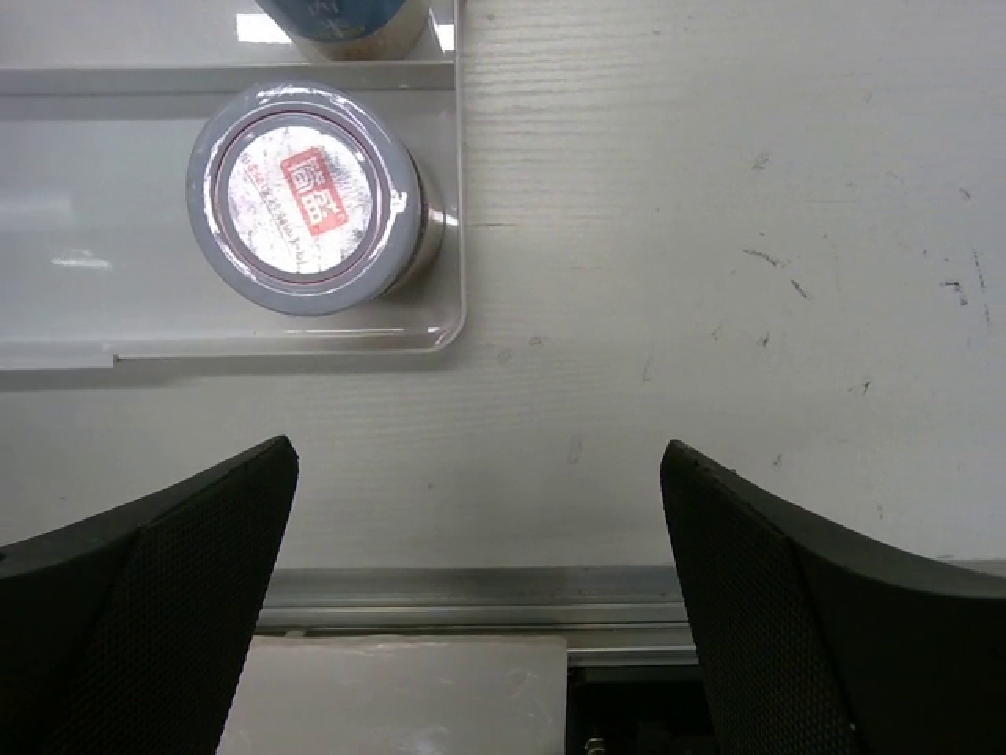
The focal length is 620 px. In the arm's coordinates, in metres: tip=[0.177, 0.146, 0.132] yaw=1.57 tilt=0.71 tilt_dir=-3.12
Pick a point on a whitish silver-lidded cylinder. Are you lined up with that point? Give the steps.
Whitish silver-lidded cylinder: at (316, 216)
Where the gripper would land if lowered straight down: (494, 375)
Offset right in the picture ~ -0.044 m
Offset up in the picture ~ 0.058 m
Picture right, in the arm's axes = (cos(yaw), sin(yaw)) = (cos(1.57), sin(1.57)) = (0.001, 1.000)
Picture up, in the arm's axes = (-sin(yaw), cos(yaw)) = (-1.000, 0.001)
Move = offset right * picture right + offset up * picture up = -0.044 * (0.001, 1.000) + 0.058 * (-1.000, 0.001) = (-0.058, -0.044) m
New position = tip + move = (0.177, 0.146) + (-0.058, -0.044) = (0.119, 0.102) m
Length of the move = sqrt((-0.058)**2 + (-0.044)**2) = 0.073 m
Lined up (within 0.02 m)? 0.073 >= 0.02, so no
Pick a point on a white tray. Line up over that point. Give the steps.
White tray: at (110, 93)
Where the gripper would land if lowered straight down: (494, 375)
Offset right in the picture ~ -0.154 m
Offset up in the picture ~ 0.113 m
Picture right, in the arm's axes = (cos(yaw), sin(yaw)) = (cos(1.57), sin(1.57)) = (0.001, 1.000)
Picture up, in the arm's axes = (-sin(yaw), cos(yaw)) = (-1.000, 0.001)
Move = offset right * picture right + offset up * picture up = -0.154 * (0.001, 1.000) + 0.113 * (-1.000, 0.001) = (-0.113, -0.154) m
New position = tip + move = (0.177, 0.146) + (-0.113, -0.154) = (0.064, -0.008) m
Length of the move = sqrt((-0.113)**2 + (-0.154)**2) = 0.191 m
Lined up to begin with (within 0.02 m)? 0.191 >= 0.02, so no
